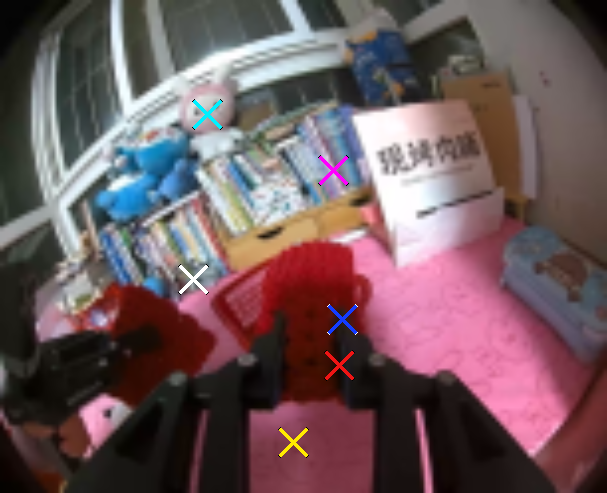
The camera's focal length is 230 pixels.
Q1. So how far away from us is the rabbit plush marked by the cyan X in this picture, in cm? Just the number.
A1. 48.9

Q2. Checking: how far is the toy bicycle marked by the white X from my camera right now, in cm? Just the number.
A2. 58.3

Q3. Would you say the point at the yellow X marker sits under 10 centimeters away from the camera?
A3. nope

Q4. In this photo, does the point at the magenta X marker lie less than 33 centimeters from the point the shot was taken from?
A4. nope

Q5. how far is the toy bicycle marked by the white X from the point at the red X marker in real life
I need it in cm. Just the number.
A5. 59.7

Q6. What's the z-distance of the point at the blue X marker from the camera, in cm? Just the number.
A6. 10.1

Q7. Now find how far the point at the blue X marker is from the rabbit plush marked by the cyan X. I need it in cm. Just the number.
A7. 62.6

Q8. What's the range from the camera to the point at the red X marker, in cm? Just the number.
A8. 8.6

